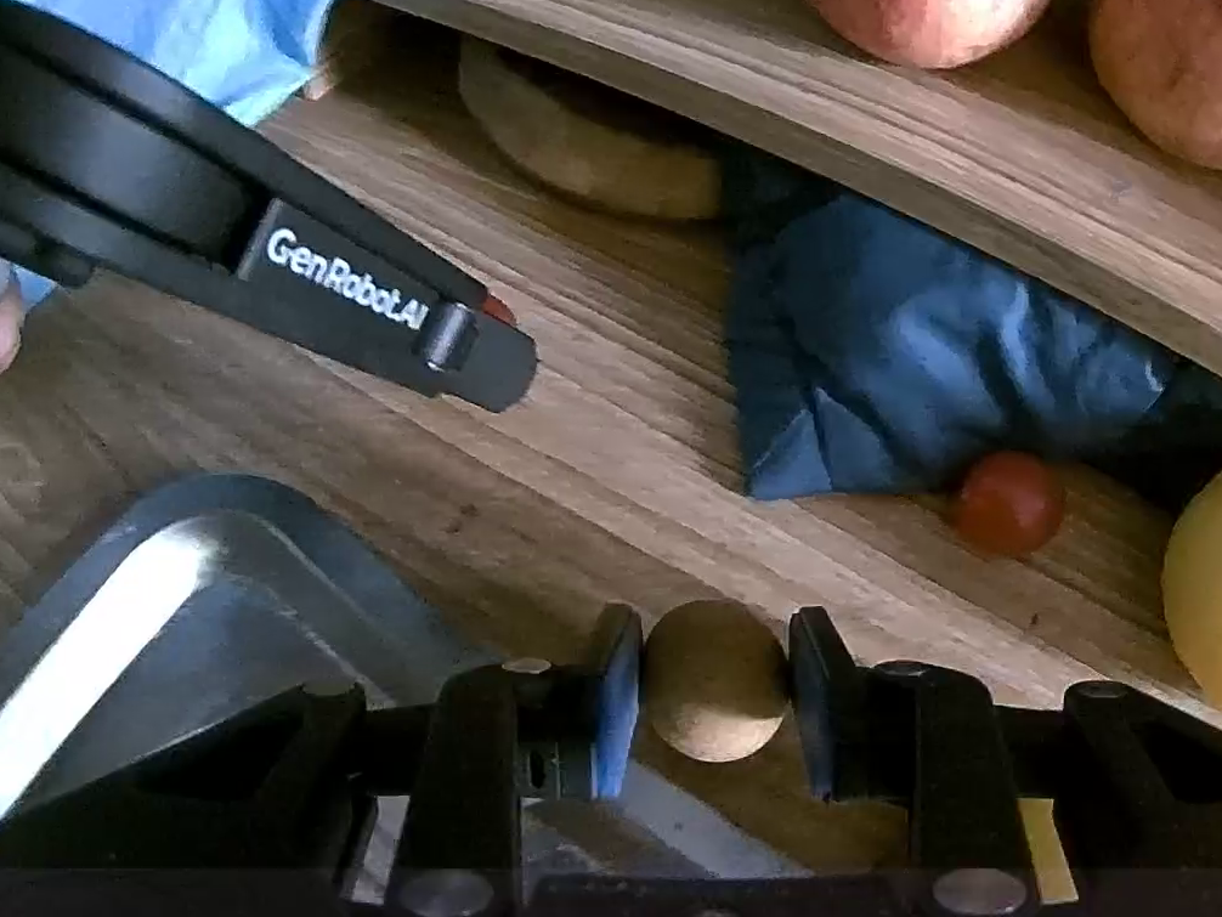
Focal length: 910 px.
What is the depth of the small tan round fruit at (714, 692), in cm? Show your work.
Actual span ≈ 2.6 cm
Opposite edges: (714, 600), (714, 762)
Span in pixels = 762 - 600 = 162 px
Depth = focal length × actual span / span in pixels = 910 × 2.6 / 162 = 14.6 cm
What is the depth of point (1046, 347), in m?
0.19
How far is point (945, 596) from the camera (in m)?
0.20
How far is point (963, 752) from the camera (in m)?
0.08
